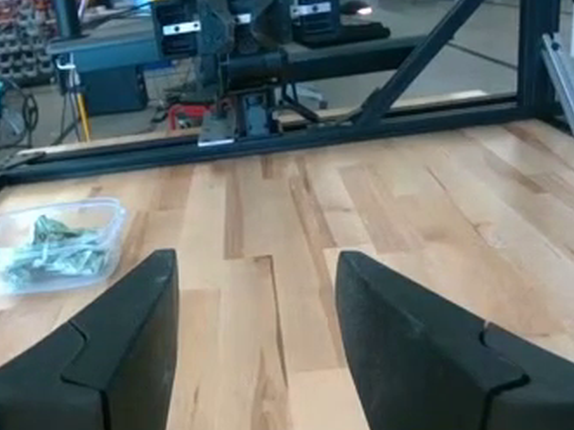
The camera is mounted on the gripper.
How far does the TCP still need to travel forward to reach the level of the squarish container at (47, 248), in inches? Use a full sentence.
Counting only the direction the gripper points, the squarish container at (47, 248) is ahead of the jaw tips by 12.6 inches.
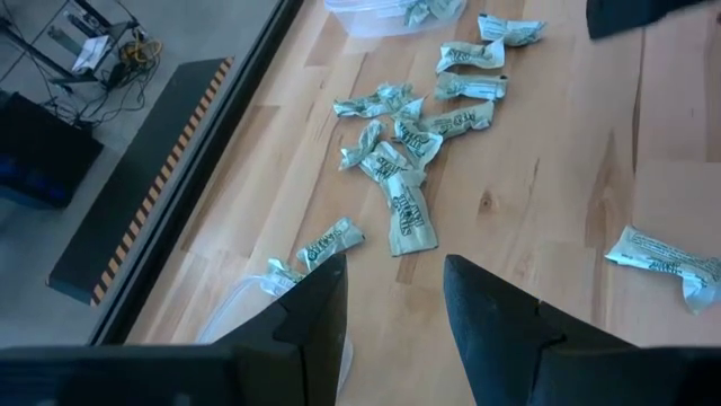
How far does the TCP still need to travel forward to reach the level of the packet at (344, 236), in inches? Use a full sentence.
Counting only the direction the gripper points, the packet at (344, 236) is ahead of the jaw tips by 5.8 inches.
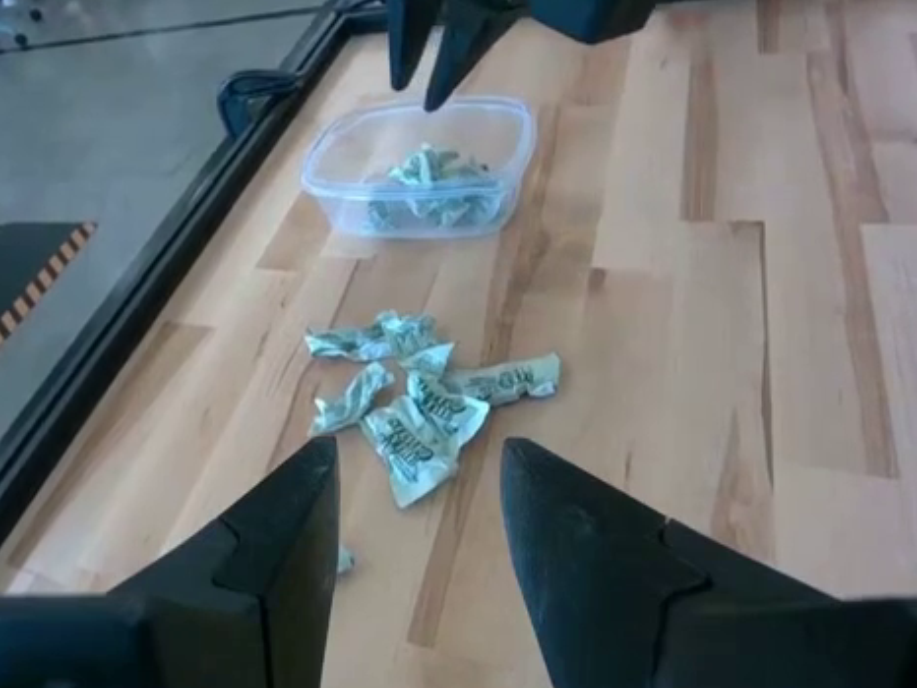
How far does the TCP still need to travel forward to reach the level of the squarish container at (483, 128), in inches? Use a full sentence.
Counting only the direction the gripper points, the squarish container at (483, 128) is ahead of the jaw tips by 15.4 inches.
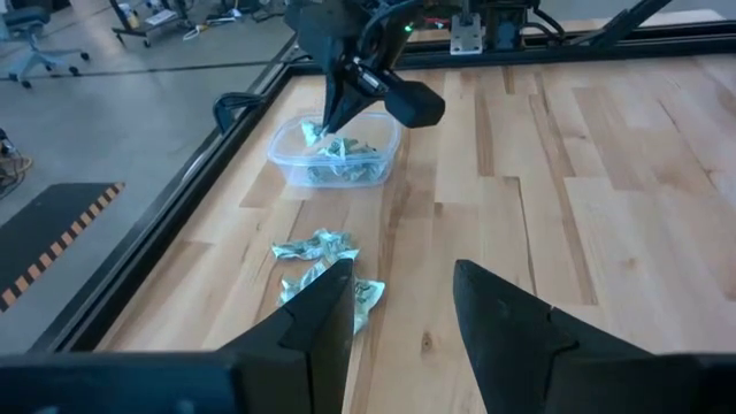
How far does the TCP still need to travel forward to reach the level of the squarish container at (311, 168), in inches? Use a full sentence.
Counting only the direction the gripper points, the squarish container at (311, 168) is ahead of the jaw tips by 11.9 inches.
